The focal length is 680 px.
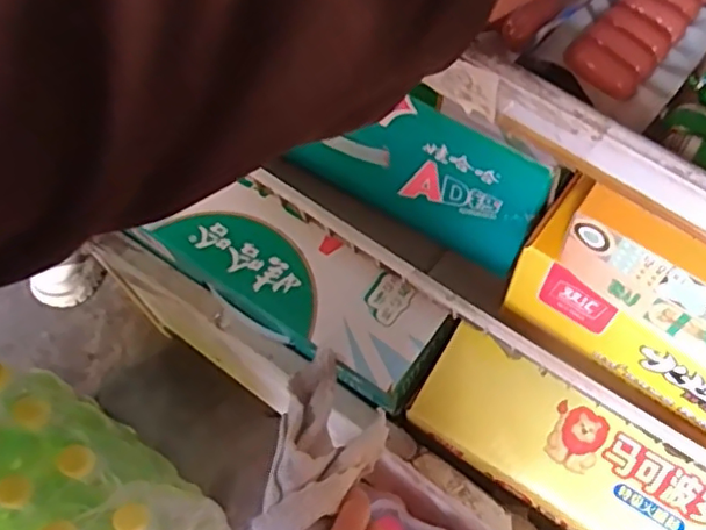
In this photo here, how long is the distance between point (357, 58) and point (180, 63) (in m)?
0.052

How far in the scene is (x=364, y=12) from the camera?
0.203 m

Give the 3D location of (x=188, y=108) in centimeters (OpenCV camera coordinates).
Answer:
(-4.7, -4.5, 20.6)

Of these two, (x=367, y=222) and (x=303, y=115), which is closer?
(x=303, y=115)

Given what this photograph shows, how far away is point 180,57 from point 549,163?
26.3 cm

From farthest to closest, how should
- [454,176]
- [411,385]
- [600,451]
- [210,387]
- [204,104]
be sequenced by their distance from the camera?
[210,387] > [411,385] > [600,451] > [454,176] > [204,104]

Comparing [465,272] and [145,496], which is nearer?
[465,272]

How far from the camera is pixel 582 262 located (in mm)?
384

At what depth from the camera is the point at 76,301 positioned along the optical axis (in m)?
1.012

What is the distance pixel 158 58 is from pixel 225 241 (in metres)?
0.417

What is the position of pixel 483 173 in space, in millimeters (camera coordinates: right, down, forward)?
(88, -59, 447)

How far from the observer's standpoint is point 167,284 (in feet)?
2.300

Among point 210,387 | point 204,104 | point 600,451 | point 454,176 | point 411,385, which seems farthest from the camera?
point 210,387

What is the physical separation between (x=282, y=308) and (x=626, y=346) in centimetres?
28.3

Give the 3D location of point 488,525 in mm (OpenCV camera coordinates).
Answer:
(117, 225, 559)

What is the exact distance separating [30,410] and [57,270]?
30.2 centimetres

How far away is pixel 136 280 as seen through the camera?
2.411 ft

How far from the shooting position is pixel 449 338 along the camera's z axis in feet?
1.850

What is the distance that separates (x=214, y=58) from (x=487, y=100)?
14.4 centimetres

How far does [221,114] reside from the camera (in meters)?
0.213

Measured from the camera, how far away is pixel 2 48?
17.7 cm

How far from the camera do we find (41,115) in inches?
7.27

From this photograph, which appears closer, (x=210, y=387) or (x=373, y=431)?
(x=373, y=431)
